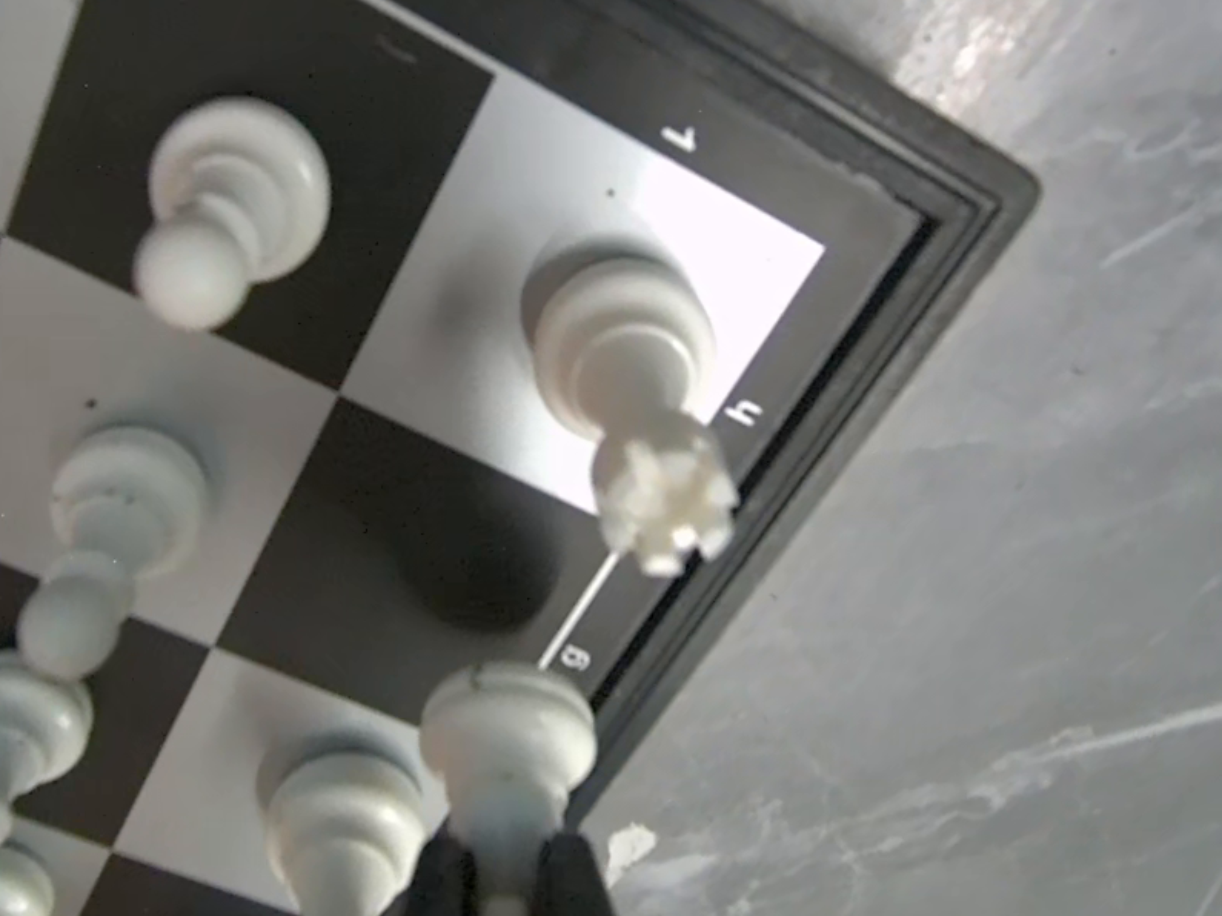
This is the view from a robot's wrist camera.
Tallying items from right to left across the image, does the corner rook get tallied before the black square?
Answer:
yes
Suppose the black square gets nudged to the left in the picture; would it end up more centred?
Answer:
no
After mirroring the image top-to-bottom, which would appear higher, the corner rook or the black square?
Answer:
the black square
